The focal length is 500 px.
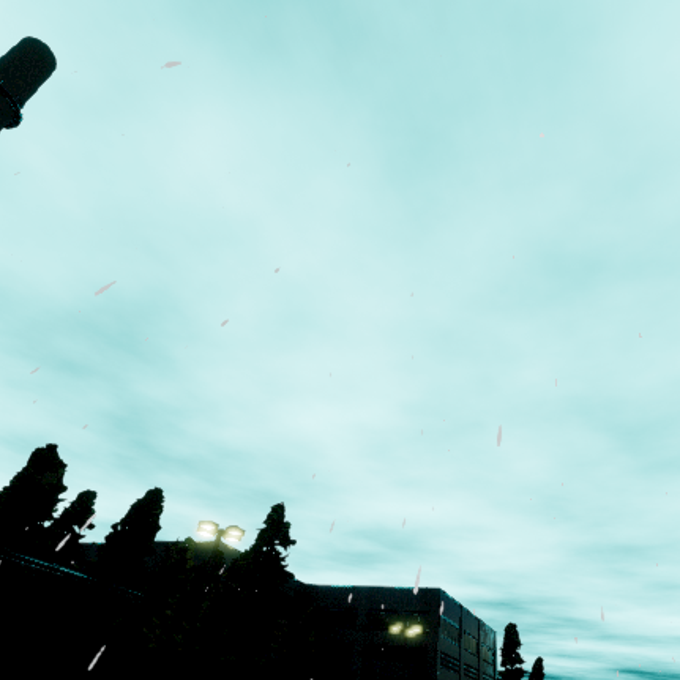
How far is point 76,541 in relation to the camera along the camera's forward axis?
43.6 meters

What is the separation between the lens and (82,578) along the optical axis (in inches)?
378

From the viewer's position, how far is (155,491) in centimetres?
3794

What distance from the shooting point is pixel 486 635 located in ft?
200

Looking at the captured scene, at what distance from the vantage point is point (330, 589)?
5439 cm

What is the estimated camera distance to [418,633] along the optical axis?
4711 cm

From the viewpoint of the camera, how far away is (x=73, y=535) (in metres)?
44.2

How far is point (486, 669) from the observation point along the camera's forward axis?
192ft
